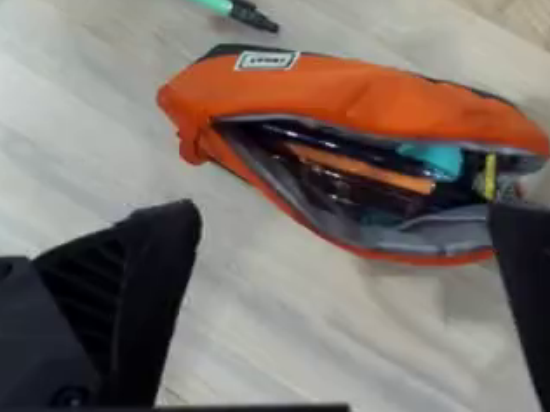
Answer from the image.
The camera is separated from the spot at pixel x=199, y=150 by 14.9 inches.
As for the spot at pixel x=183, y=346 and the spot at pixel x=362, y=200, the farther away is the spot at pixel x=183, y=346.
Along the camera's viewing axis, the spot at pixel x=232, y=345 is 18.2 inches out.
